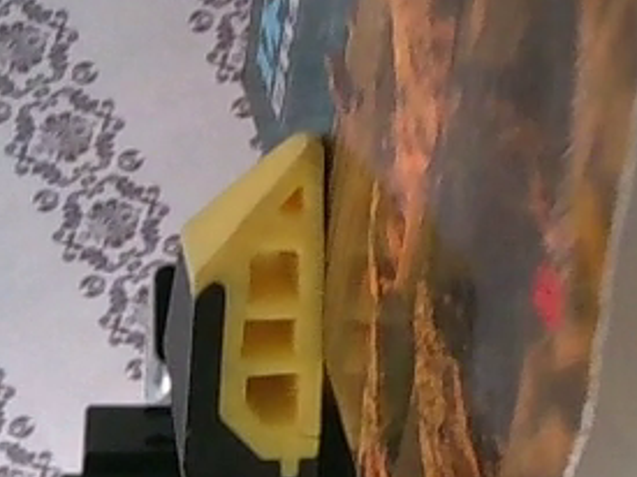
Find the depth of the point at (84, 355). [mm] A rough figure will do. Number only. 596
I'd like the distance from the camera to the point at (242, 334). [mm] A rough figure will do. Number only. 174
Depth reading at the point at (126, 121)? [mm] A rough figure will do. Number only. 588
What's the spatial distance between the point at (242, 223) and the point at (242, 334)? [mm] A rough figure will do. Number only. 21
Which is at less depth: the point at (170, 56) or the point at (265, 191)? point at (265, 191)
how far between the point at (170, 56) and the point at (126, 121)
[mm] A rough figure will do. Number only. 49
Which lies at the greater depth: the point at (237, 70) or the point at (242, 223)? point at (237, 70)
distance from the point at (265, 191) to the point at (237, 70)? [mm] A rough figure will do. Number only. 428
